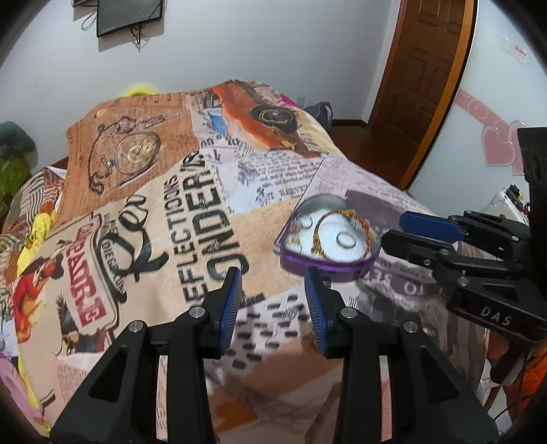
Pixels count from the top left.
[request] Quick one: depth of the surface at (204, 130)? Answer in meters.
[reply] 0.457 meters
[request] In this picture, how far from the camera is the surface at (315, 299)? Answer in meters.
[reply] 0.090 meters
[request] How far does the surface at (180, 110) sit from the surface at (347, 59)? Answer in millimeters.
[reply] 1636 millimeters
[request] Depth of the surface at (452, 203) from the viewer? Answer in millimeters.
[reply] 860 millimeters
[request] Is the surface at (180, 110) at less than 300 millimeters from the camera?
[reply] nope
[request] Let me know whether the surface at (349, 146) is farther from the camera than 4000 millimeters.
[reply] nope
